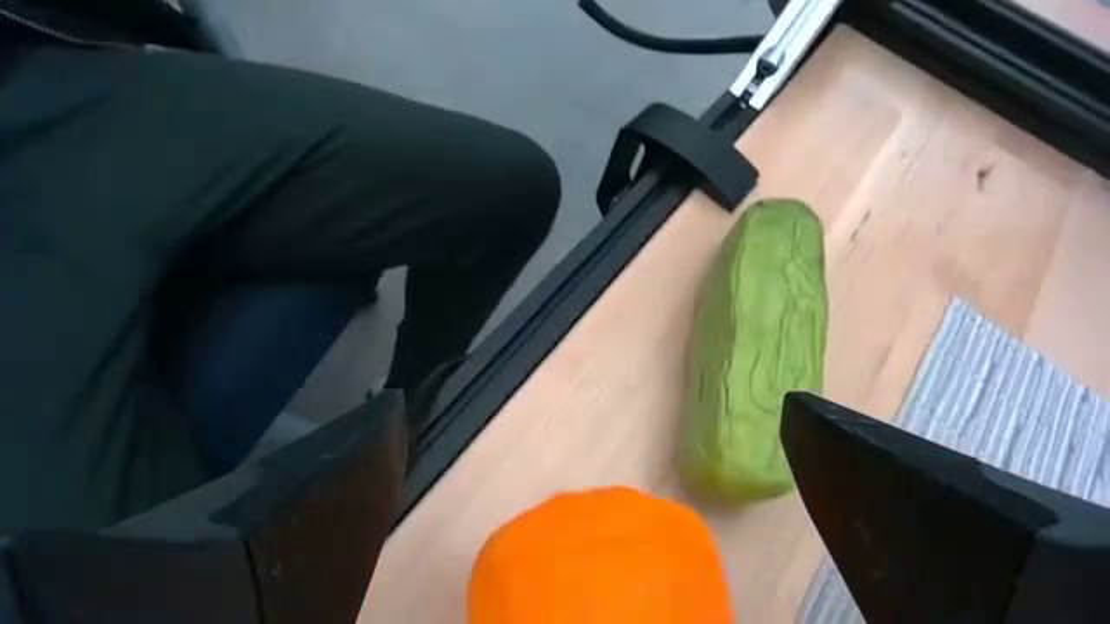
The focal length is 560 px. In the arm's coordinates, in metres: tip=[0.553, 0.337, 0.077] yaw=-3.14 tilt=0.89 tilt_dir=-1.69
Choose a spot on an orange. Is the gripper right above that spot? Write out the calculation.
Orange: at (602, 557)
Where the gripper would land: (546, 499)
Error right in the picture ≈ 0.003 m
Error up in the picture ≈ -0.024 m
Picture right, in the arm's axes = (cos(yaw), sin(yaw)) = (cos(-3.14), sin(-3.14)) = (-1.000, -0.002)
Picture up, in the arm's axes = (-sin(yaw), cos(yaw)) = (0.002, -1.000)
Move = error right * picture right + error up * picture up = 0.003 * (-1.000, -0.002) + (-0.024) * (0.002, -1.000) = (-0.003, 0.024) m
New position = tip + move = (0.553, 0.337) + (-0.003, 0.024) = (0.550, 0.361) m
Distance to move = sqrt((-0.003)^2 + 0.024^2) = 0.024 m
Lined up (within 0.02 m)? 0.024 >= 0.02, so no
